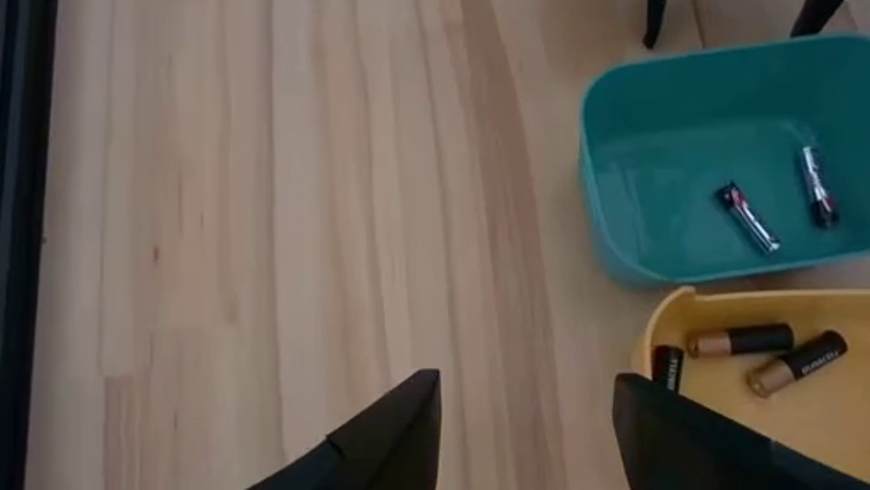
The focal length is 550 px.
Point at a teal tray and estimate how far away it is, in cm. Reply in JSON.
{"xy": [624, 193], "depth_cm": 29.7}
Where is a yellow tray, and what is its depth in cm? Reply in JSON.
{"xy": [847, 419], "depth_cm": 26.7}
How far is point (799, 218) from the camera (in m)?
0.291
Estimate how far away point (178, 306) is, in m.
0.290
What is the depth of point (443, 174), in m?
0.304
